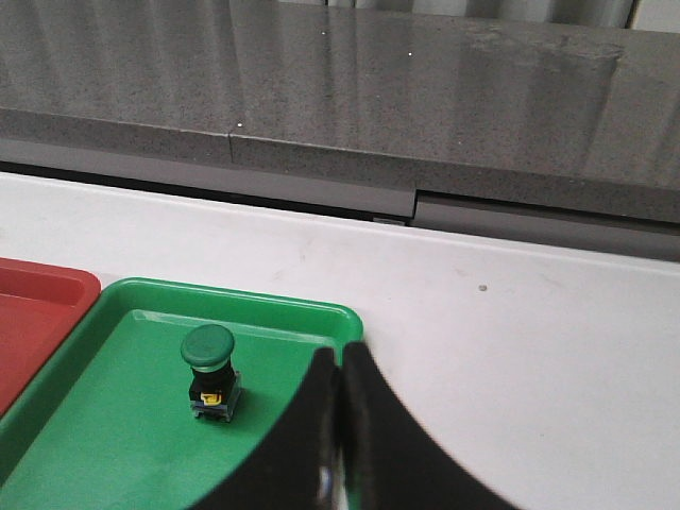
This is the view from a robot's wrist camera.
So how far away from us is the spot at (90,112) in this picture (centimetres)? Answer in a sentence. From the lens, the spot at (90,112) is about 65.1 centimetres away.
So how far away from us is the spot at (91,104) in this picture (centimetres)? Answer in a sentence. From the lens, the spot at (91,104) is about 66.9 centimetres away.
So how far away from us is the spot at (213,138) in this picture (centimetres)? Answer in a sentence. From the lens, the spot at (213,138) is about 61.0 centimetres away.
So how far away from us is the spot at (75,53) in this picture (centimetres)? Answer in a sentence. From the lens, the spot at (75,53) is about 82.3 centimetres away.
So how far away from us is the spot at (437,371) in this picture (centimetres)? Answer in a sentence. From the lens, the spot at (437,371) is about 45.8 centimetres away.
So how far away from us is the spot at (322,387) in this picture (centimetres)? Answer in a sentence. From the lens, the spot at (322,387) is about 9.3 centimetres away.
